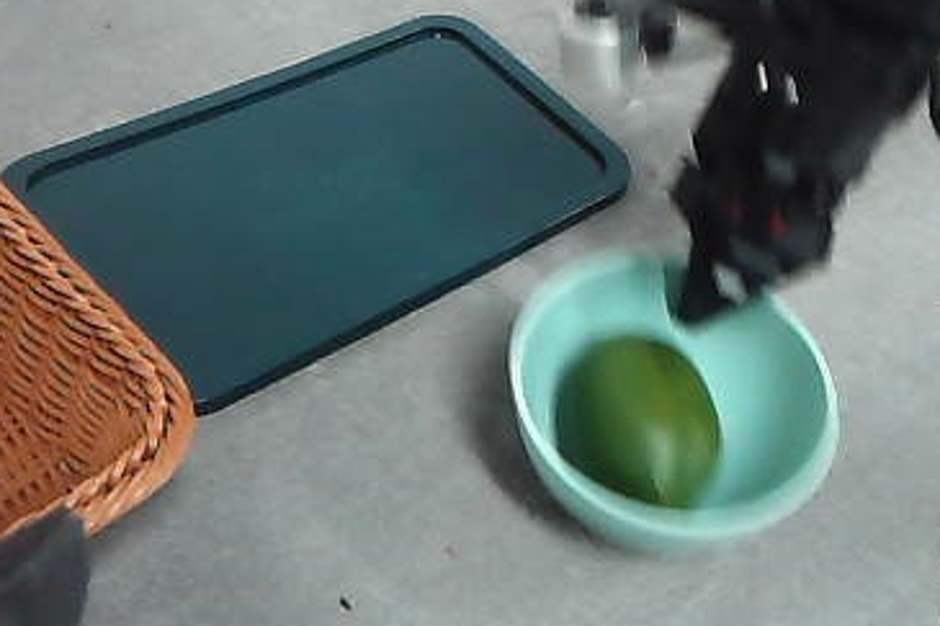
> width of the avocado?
roughly 6.7cm
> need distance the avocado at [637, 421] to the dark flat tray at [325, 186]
Best guess: 20.4cm.
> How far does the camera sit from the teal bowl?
The teal bowl sits about 45.0cm away.
